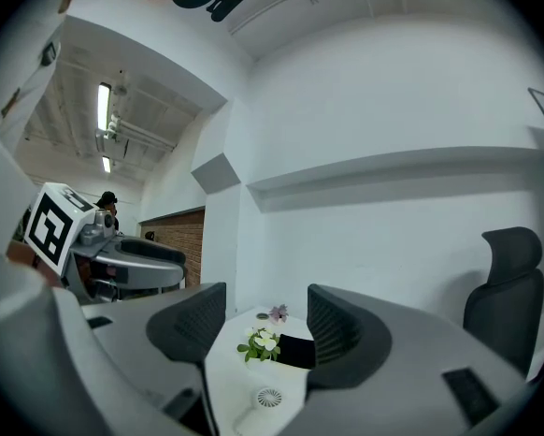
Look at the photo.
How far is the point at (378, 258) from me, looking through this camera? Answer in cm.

Roughly 52.9 centimetres from the viewpoint.

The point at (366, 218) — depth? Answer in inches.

22.9 inches from the camera.

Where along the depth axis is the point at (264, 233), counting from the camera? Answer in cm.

90.1 centimetres or so.

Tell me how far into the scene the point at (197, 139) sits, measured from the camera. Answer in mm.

The depth is 1605 millimetres.

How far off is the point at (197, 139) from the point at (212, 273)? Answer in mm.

roughly 1698 millimetres

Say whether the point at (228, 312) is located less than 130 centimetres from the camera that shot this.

yes

